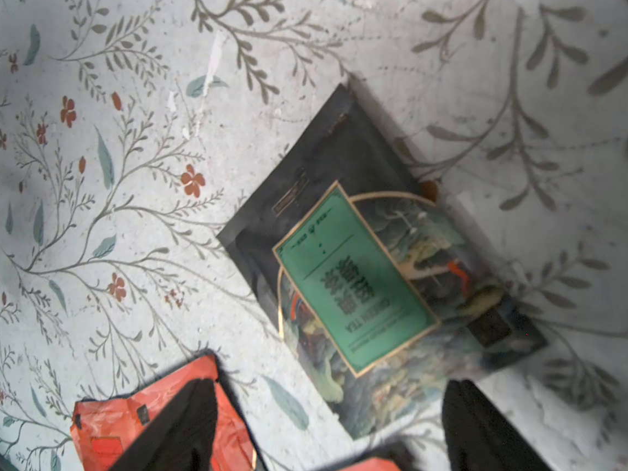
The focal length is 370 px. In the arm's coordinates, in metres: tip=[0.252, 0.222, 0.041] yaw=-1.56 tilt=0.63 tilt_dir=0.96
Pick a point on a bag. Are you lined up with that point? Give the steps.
Bag: at (390, 310)
Going straight down, the gripper lands at: (379, 347)
Gap right in the image ≈ 0.003 m
Gap up in the image ≈ 0.012 m
Image right, in the arm's axes = (cos(yaw), sin(yaw)) = (cos(-1.56), sin(-1.56)) = (0.011, -1.000)
Image up, in the arm's axes = (-sin(yaw), cos(yaw)) = (1.000, 0.011)
Move = gap right × image right + gap up × image up = 0.003 × (0.011, -1.000) + 0.012 × (1.000, 0.011) = (0.012, -0.003) m
Goal = tip + move = (0.252, 0.222) + (0.012, -0.003) = (0.264, 0.219) m
Length of the move = √(0.012² + (-0.003)²) = 0.012 m
Lined up (within 0.02 m)? 0.012 < 0.02, so yes
